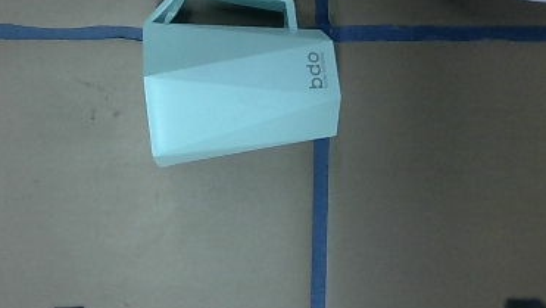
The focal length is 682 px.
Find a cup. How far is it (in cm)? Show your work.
Location: (234, 106)
Edge pixels: (144, 76), (334, 49)
Span in pixels = sqrt((334 - 144)^2 + (76 - 49)^2) = 192 px
Actual span: about 10.7 cm
Depth = focal length * actual span / span in pixels = 682 * 10.7 / 192 = 38.0 cm
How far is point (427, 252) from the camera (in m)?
0.457
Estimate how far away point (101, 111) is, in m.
0.440
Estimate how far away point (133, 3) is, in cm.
42.8
